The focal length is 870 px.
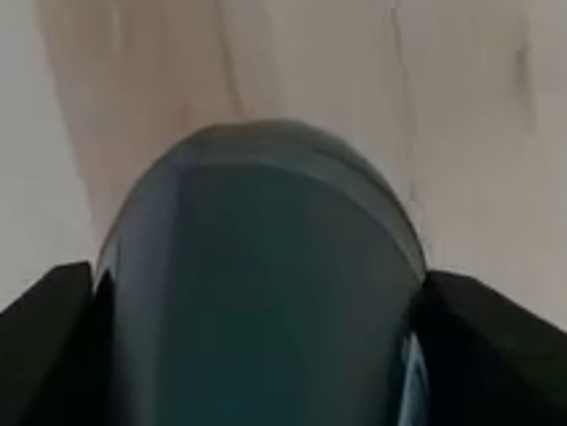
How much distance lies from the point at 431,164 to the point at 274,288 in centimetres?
9.3

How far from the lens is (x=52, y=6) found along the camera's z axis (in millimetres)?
159

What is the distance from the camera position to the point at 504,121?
164 millimetres

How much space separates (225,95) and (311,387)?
0.096 metres

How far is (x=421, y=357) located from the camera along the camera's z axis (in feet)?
0.324

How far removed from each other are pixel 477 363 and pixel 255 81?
0.290 ft

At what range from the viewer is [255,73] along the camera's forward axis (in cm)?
16.2

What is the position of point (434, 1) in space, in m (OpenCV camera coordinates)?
(0.026, -0.038, 0.157)

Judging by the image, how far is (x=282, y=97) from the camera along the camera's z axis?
0.164 meters

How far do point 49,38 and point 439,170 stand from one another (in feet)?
0.258

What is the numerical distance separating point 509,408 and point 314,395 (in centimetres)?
1.8

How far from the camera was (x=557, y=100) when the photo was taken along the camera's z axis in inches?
6.40

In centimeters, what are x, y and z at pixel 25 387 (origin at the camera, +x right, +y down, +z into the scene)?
(-2.2, 1.5, 7.1)

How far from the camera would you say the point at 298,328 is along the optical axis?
7.9 cm

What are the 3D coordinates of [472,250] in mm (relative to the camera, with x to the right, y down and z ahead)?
(36, 7, 174)

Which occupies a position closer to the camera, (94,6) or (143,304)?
(143,304)

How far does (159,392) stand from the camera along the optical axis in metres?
0.075

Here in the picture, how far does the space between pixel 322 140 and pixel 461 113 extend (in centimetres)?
2.6

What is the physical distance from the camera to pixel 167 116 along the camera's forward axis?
166 millimetres
